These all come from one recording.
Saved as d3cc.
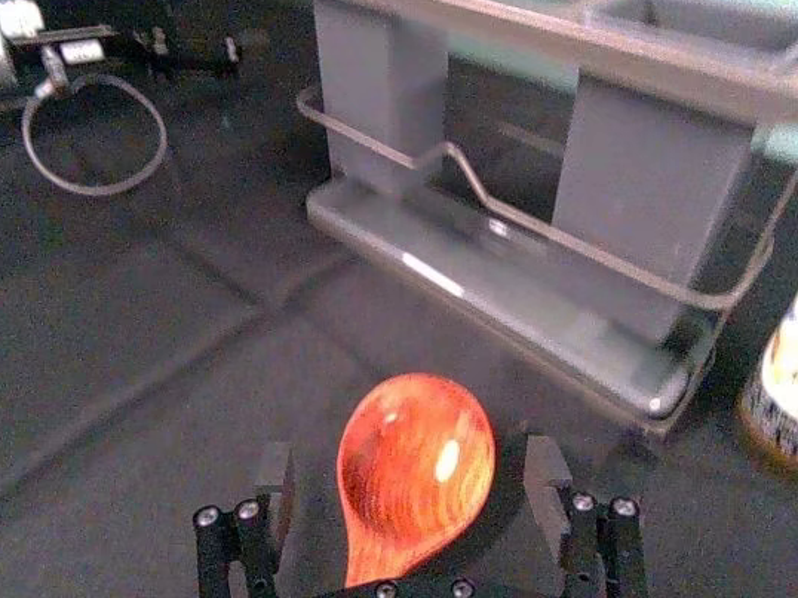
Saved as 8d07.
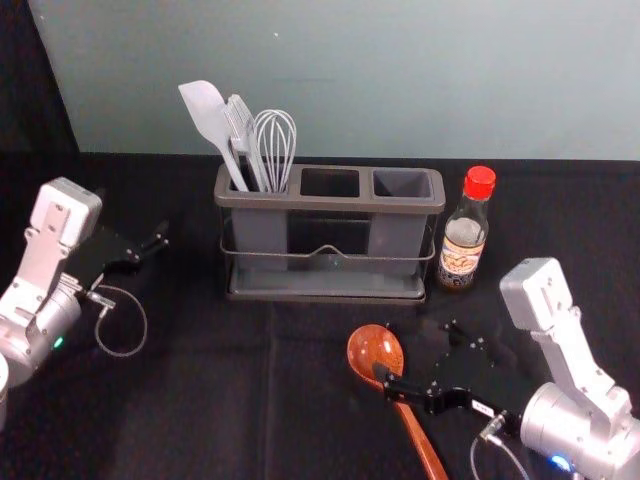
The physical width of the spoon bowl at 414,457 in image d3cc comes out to 60 millimetres.
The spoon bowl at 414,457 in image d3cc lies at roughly 231 millimetres from the camera.
